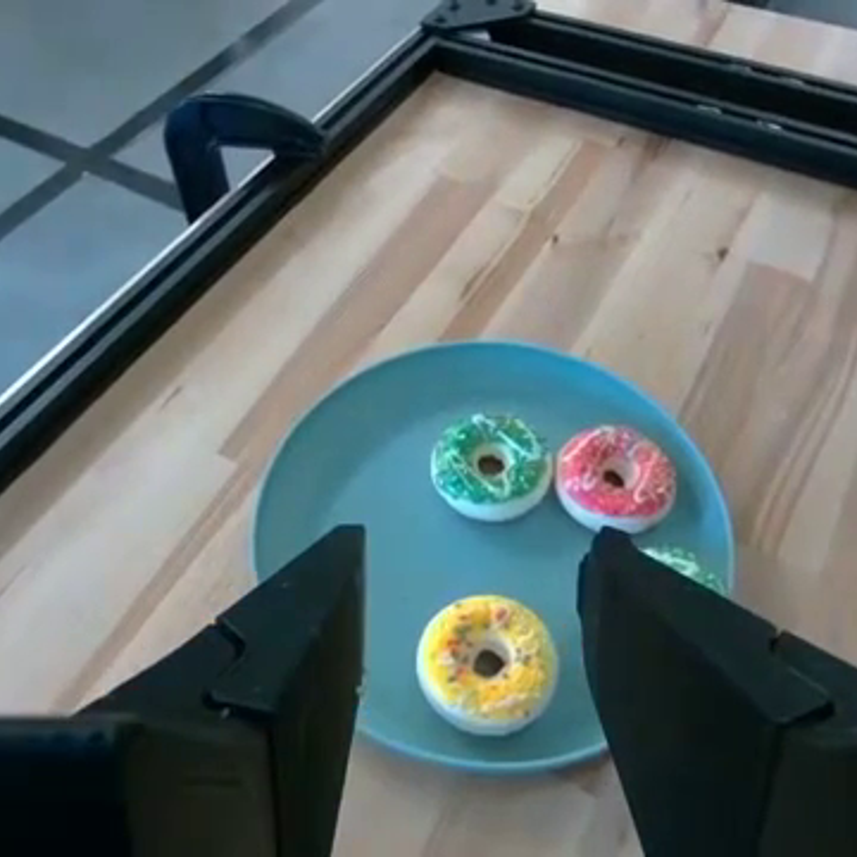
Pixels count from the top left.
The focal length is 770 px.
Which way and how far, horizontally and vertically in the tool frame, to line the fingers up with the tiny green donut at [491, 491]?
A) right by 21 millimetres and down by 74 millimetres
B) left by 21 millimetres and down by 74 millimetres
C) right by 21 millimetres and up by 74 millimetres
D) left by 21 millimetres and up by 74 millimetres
A
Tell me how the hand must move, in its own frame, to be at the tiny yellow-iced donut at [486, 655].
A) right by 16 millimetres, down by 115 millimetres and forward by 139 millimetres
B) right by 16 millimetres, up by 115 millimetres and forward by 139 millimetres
A
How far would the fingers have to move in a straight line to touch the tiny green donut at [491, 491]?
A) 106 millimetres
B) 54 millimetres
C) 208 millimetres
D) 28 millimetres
C
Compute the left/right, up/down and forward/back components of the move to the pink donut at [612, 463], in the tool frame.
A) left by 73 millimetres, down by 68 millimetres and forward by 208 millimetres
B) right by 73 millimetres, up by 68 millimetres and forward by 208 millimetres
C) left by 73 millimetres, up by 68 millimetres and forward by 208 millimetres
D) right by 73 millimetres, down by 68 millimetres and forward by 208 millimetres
D
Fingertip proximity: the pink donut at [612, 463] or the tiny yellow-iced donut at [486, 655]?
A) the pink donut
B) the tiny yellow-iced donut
B
